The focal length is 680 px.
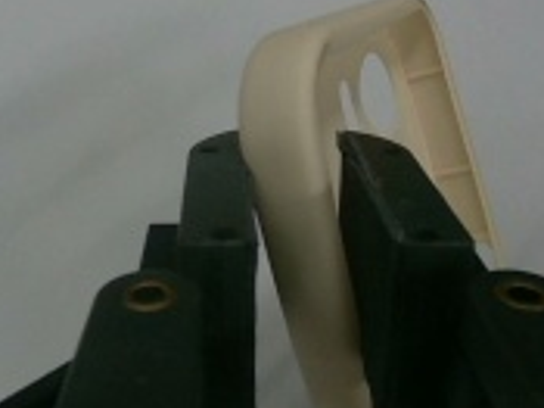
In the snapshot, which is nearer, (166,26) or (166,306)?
(166,306)

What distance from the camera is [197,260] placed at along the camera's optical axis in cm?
7.7

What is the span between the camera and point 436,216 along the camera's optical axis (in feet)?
0.271

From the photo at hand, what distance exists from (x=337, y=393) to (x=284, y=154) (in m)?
0.035

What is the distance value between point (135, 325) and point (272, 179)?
3.4 cm

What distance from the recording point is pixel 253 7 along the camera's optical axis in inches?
10.92

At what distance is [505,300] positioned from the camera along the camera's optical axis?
7.3cm

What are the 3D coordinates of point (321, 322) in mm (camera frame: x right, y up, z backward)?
(7, -16, -97)

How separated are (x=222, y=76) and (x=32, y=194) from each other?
0.282ft

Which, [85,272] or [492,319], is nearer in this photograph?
[492,319]

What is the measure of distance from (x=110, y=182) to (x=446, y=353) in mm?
169

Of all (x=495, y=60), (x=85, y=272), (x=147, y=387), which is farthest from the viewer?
(x=495, y=60)

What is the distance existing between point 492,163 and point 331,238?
20.6 cm

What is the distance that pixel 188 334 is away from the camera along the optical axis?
66 mm

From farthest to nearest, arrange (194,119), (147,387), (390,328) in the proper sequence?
(194,119), (390,328), (147,387)

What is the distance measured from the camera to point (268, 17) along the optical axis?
27.8 centimetres

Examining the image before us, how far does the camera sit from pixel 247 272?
7.8 cm

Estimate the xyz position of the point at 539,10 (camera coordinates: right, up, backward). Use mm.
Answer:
(130, 94, -327)

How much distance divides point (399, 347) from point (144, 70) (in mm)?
193

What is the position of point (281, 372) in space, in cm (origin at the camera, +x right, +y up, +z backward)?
(0.3, -5.4, -22.6)

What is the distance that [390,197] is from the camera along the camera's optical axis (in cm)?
8.7

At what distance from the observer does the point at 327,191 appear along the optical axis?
0.096 metres

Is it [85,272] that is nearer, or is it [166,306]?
[166,306]
